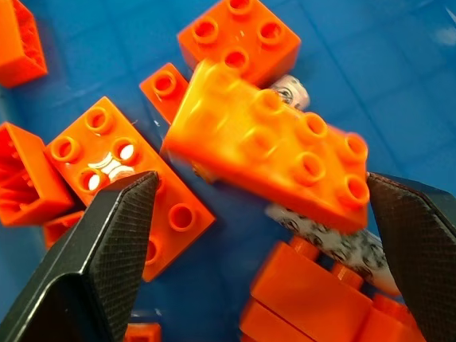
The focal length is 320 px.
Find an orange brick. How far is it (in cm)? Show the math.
Position in the image: (239, 33)
Opposite edges: (205, 13), (273, 80)
Size in the image = sqrt((273 - 205)**2 + (80 - 13)**2) = 95 px
Actual size ~ 3.5 cm
Distance = focal length * actual size / size in the image = 320 * 3.5 / 95 = 11.8 cm
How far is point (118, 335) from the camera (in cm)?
6.5
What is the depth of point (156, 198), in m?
0.10
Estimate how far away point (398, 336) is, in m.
0.09
